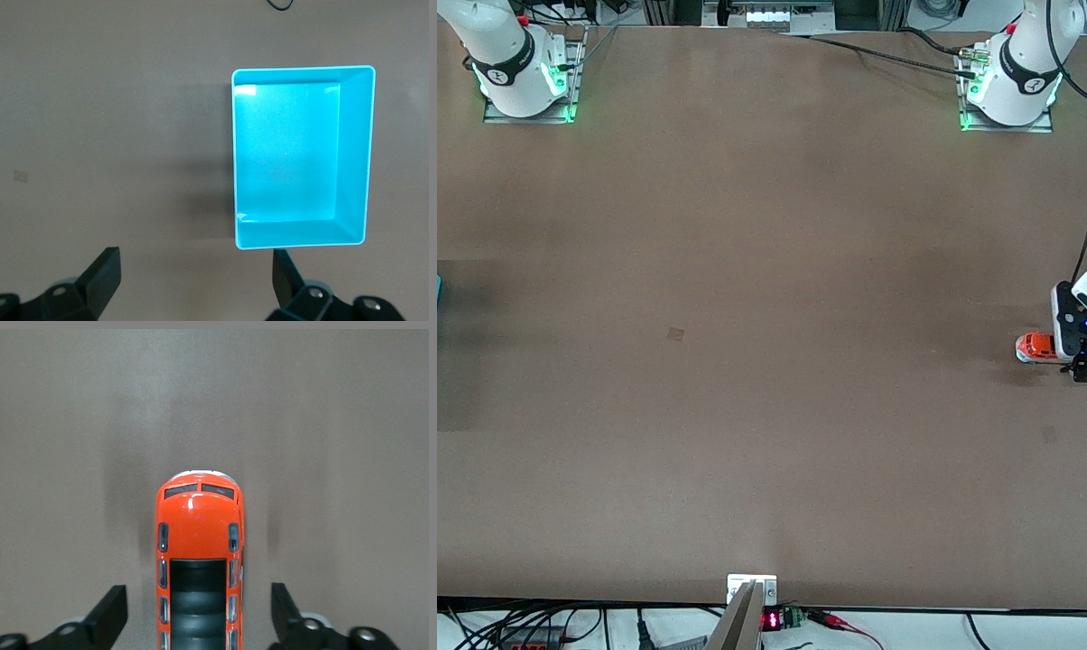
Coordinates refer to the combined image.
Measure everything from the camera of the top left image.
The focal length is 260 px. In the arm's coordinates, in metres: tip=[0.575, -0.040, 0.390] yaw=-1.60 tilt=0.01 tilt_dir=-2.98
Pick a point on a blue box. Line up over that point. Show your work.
Blue box: pixel (302, 157)
Where the gripper would land: (208, 166)
Error right in the image ≈ 0.198 m
Error up in the image ≈ 0.018 m
Image right, in the arm's axes = (cos(yaw), sin(yaw)) = (cos(-1.60), sin(-1.60)) = (-0.029, -1.000)
Image up, in the arm's axes = (-sin(yaw), cos(yaw)) = (1.000, -0.029)
Move = error right × image right + error up × image up = 0.198 × (-0.029, -1.000) + 0.018 × (1.000, -0.029) = (0.012, -0.199) m
Goal = tip + move = (0.575, -0.040) + (0.012, -0.199) = (0.587, -0.239) m
Distance to move = √(0.012² + (-0.199)²) = 0.199 m
Lined up to begin with (within 0.02 m)? 0.199 ≥ 0.02, so no
